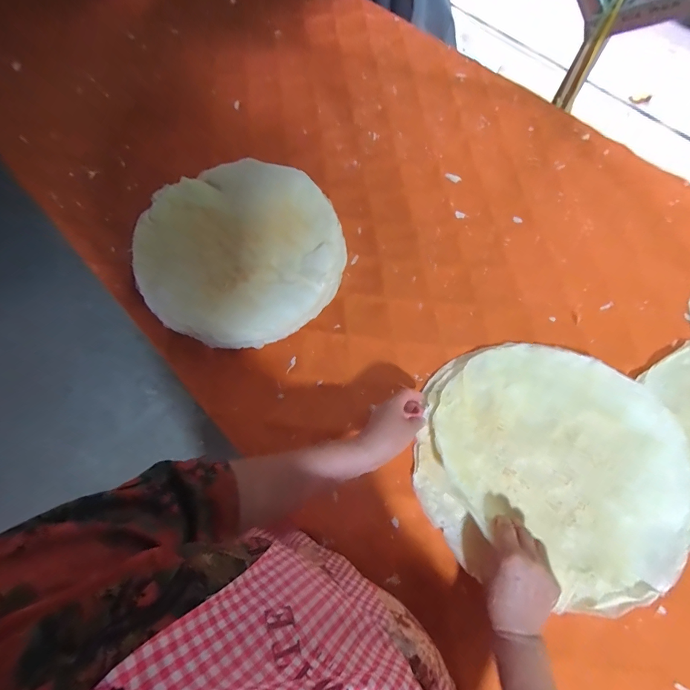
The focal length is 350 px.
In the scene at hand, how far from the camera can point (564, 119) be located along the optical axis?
796 millimetres

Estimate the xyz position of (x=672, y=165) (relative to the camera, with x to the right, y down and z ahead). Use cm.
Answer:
(168.1, -91.9, 181.9)

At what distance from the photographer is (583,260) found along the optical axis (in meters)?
0.68

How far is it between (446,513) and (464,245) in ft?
1.60

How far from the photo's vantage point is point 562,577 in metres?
0.48

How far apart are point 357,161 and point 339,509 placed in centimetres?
71.1

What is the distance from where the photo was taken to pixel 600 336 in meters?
0.62

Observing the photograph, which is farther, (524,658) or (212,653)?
(524,658)

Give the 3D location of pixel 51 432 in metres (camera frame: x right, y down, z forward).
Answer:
(-1.291, 0.387, 1.561)

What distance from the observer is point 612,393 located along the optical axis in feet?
1.82

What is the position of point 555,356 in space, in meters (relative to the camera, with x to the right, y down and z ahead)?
(0.349, 0.019, 0.588)

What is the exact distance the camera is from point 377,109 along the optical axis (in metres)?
0.86

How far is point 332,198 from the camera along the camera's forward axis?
2.447 ft

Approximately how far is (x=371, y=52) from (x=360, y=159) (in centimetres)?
38.6

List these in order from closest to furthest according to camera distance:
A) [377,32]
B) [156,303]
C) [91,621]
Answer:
[91,621]
[156,303]
[377,32]

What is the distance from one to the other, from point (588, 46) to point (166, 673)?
1.13m

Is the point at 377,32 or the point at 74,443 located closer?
the point at 377,32

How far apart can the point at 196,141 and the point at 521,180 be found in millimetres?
803

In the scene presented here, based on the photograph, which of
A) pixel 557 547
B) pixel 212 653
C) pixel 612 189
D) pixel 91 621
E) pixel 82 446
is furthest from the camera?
pixel 82 446

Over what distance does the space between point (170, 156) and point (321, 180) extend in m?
0.45

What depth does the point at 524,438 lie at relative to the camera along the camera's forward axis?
21.85 inches

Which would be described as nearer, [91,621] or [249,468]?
[91,621]

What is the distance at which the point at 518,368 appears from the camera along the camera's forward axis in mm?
584
